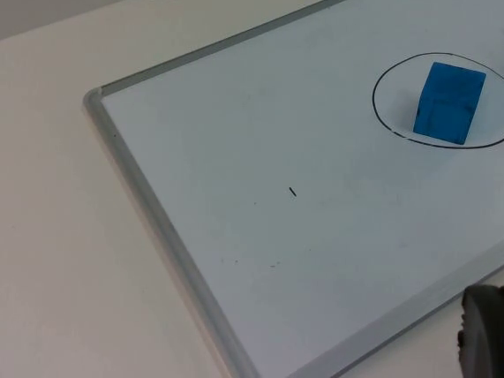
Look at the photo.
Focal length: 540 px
Q: Before I pick it up, is the blue cube wider than 3 cm? Answer yes or no.
A: yes
Q: Please estimate how far the blue cube at x=452, y=91 lies from the whiteboard at x=320, y=230. Report lengths in centimetres. Number only.
A: 17.2
